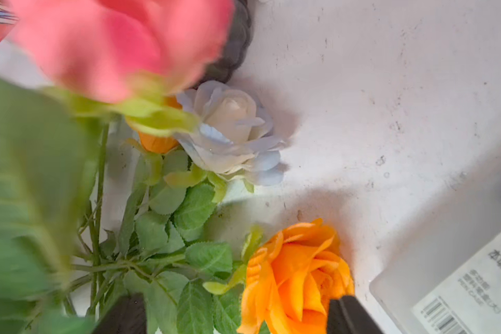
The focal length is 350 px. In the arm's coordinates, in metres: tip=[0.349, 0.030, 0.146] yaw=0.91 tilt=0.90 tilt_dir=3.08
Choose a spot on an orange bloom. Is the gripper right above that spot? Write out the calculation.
Orange bloom: pixel (298, 275)
Where the gripper would land: (379, 259)
Offset right in the picture ≈ -0.031 m
Offset up in the picture ≈ -0.005 m
Picture right, in the arm's axes = (cos(yaw), sin(yaw)) = (cos(0.91), sin(0.91)) = (0.614, 0.790)
Picture up, in the arm's axes = (-sin(yaw), cos(yaw)) = (-0.790, 0.614)
Move = offset right × picture right + offset up × picture up = -0.031 × (0.614, 0.790) + (-0.005) × (-0.790, 0.614) = (-0.015, -0.028) m
New position = tip + move = (0.349, 0.030) + (-0.015, -0.028) = (0.334, 0.002) m
Length of the move = √((-0.015)² + (-0.028)²) = 0.032 m
Lined up (within 0.02 m)? 0.032 ≥ 0.02, so no
